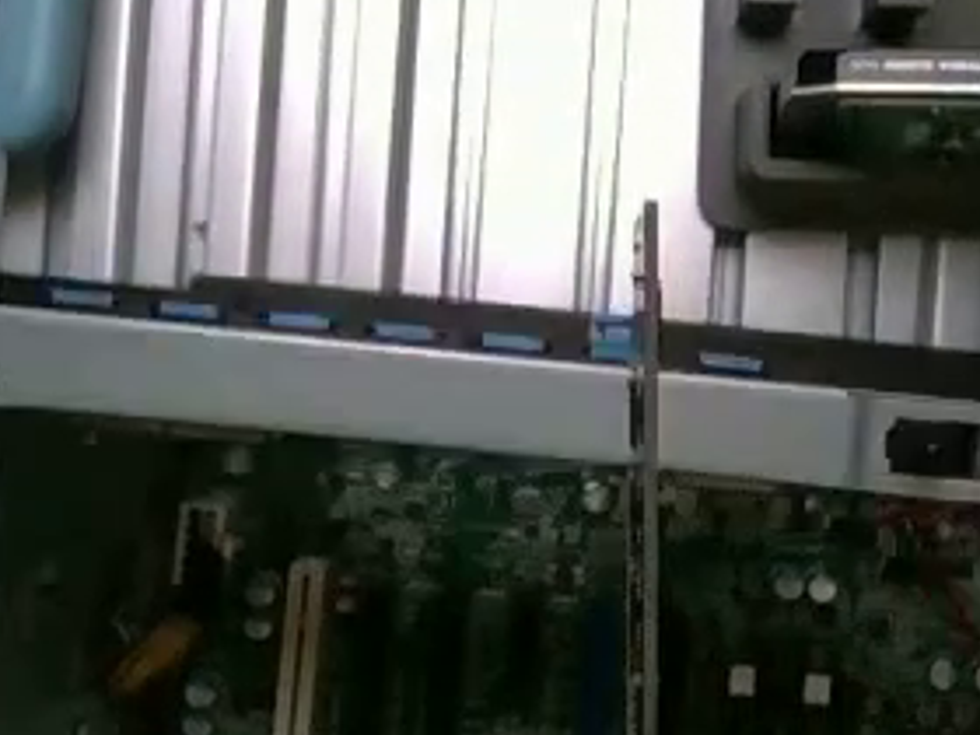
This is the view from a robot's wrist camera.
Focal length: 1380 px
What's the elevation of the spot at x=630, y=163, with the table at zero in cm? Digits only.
0

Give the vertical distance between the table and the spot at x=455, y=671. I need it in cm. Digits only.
2

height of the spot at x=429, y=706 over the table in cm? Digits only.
2

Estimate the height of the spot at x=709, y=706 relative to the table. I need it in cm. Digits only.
2

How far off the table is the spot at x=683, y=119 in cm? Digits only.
0

